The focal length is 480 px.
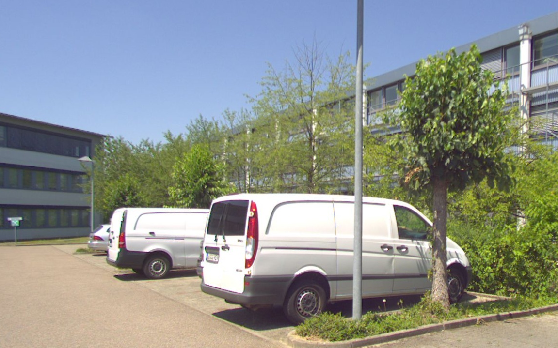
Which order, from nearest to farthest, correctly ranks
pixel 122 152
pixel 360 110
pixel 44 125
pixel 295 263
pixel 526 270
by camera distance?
pixel 360 110 < pixel 295 263 < pixel 526 270 < pixel 122 152 < pixel 44 125

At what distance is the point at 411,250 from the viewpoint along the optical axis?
7801 mm

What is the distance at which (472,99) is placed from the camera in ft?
20.2

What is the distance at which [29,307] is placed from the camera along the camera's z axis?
915 cm

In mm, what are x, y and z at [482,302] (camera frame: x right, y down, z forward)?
(3743, 2286, 8349)

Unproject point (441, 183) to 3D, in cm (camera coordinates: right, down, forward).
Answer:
(236, 12, 679)

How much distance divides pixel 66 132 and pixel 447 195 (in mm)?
46753

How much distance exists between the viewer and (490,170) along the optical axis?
6.83 m

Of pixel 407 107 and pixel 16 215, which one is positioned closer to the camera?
pixel 407 107

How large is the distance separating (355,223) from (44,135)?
145ft

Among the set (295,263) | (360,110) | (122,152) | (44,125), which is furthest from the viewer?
(44,125)

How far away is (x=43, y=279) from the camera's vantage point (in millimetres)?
14012

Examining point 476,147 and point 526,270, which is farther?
point 526,270

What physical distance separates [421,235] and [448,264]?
120 cm

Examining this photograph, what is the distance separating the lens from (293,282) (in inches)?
262

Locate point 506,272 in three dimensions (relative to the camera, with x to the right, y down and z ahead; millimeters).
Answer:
(4696, 1961, 9348)

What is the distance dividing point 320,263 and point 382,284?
4.20ft

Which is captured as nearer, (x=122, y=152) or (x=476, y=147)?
(x=476, y=147)

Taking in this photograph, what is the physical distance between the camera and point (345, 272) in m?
7.09

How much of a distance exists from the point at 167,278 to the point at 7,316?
17.7 ft

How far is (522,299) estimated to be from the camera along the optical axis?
25.3 ft

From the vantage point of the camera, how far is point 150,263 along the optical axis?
13076 millimetres

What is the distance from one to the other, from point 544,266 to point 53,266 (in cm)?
1669
